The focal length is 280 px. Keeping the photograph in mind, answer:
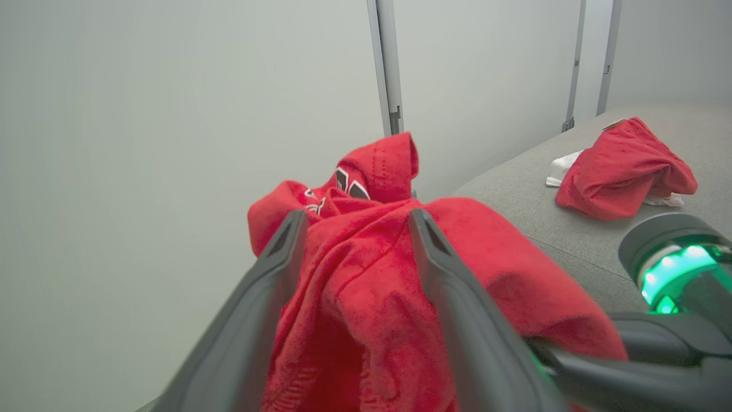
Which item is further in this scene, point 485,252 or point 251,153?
point 251,153

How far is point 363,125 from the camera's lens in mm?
716

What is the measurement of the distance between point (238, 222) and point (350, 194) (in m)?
0.539

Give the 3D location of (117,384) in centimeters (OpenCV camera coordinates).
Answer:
(-50.9, 38.5, 53.2)

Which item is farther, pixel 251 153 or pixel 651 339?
pixel 251 153

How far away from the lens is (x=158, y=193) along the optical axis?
1.617 ft

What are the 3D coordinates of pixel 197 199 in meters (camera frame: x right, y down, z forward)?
(-0.329, 0.008, 0.535)

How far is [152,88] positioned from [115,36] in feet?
0.277

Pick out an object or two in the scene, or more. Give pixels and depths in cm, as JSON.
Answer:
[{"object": "seat", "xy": [572, 234], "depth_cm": 41.8}]

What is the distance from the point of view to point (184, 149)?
500mm

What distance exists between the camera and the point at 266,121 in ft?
1.876

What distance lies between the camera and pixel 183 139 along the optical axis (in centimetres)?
49.5

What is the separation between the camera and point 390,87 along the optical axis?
29.20 inches

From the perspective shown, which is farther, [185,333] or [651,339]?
[185,333]

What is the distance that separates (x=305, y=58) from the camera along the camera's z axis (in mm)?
583

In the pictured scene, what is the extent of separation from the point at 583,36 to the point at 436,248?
157.3 cm

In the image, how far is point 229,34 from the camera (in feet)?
1.610

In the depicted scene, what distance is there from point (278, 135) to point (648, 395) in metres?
0.616
